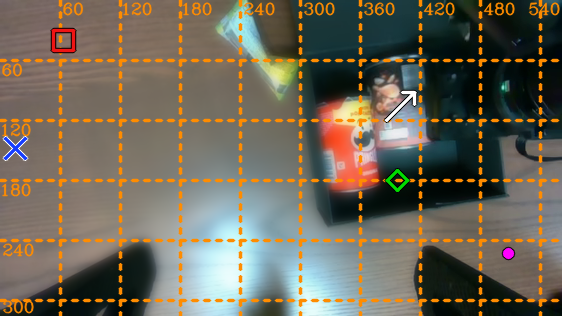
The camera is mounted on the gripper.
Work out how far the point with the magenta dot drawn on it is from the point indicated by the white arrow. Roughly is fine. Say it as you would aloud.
Two hundred eighty-four millimetres
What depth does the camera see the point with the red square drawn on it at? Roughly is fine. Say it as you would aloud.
Three hundred sixty-four millimetres
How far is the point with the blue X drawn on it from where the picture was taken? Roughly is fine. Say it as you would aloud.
Three hundred seventy millimetres
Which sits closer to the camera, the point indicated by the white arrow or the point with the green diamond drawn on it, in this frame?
The point indicated by the white arrow
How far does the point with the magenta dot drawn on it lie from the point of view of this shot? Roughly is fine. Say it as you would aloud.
Three hundred ninety-one millimetres
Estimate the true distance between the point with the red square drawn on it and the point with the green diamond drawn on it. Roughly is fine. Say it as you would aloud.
Four hundred seventy-one millimetres
